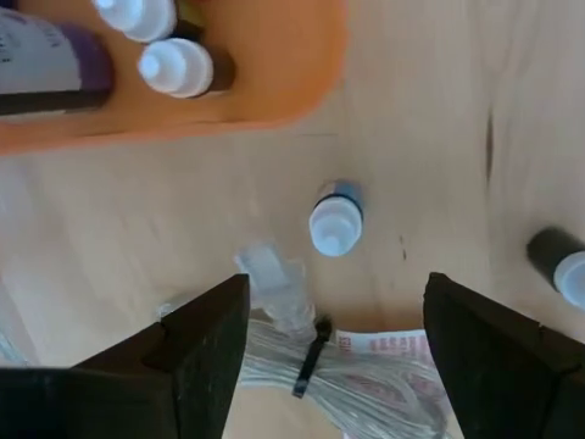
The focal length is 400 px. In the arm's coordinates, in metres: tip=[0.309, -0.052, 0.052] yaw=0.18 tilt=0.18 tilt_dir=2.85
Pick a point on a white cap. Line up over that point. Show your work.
White cap: at (336, 224)
Going straight down, the gripper lands at: (350, 231)
Gap right in the image ≈ -0.002 m
Gap up in the image ≈ 0.015 m
Image right, in the arm's axes = (cos(yaw), sin(yaw)) = (cos(0.18), sin(0.18)) = (0.984, 0.179)
Image up, in the arm's axes = (-sin(yaw), cos(yaw)) = (-0.179, 0.984)
Move = gap right × image right + gap up × image up = -0.002 × (0.984, 0.179) + 0.015 × (-0.179, 0.984) = (-0.005, 0.014) m
Target = tip + move = (0.309, -0.052) + (-0.005, 0.014) = (0.304, -0.038) m
Length of the move = √((-0.005)² + 0.014²) = 0.015 m
Already lined up (within 0.02 m)? 0.015 < 0.02, so yes
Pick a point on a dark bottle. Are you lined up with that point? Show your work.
Dark bottle: at (583, 273)
Going straight down, the gripper lands at: (350, 231)
Gap right in the image ≈ 0.078 m
Gap up in the image ≈ -0.003 m
Image right, in the arm's axes = (cos(yaw), sin(yaw)) = (cos(0.18), sin(0.18)) = (0.984, 0.179)
Image up, in the arm's axes = (-sin(yaw), cos(yaw)) = (-0.179, 0.984)
Move = gap right × image right + gap up × image up = 0.078 × (0.984, 0.179) + (-0.003) × (-0.179, 0.984) = (0.077, 0.011) m
Target = tip + move = (0.309, -0.052) + (0.077, 0.011) = (0.386, -0.041) m
Length of the move = √(0.077² + 0.011²) = 0.078 m
Lined up (within 0.02 m)? 0.078 ≥ 0.02, so no
